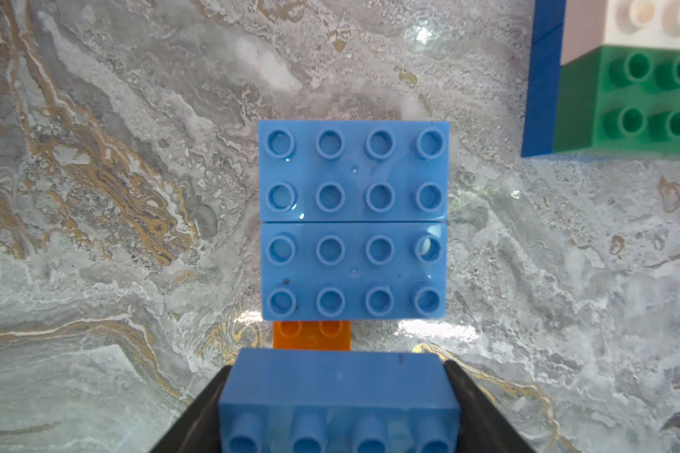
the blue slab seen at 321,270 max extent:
2.4 inches.
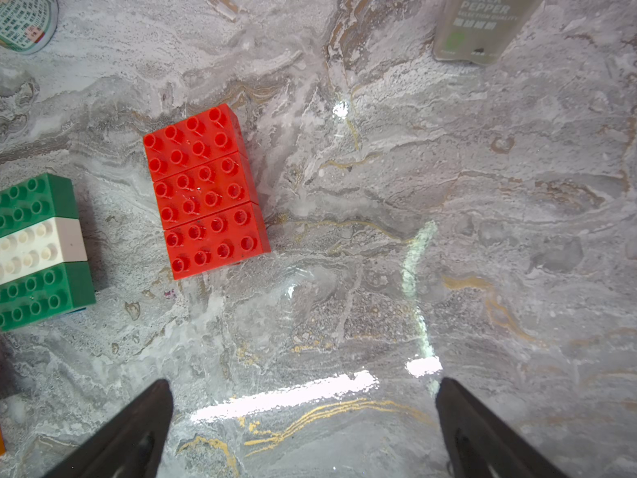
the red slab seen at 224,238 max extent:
2.6 inches.
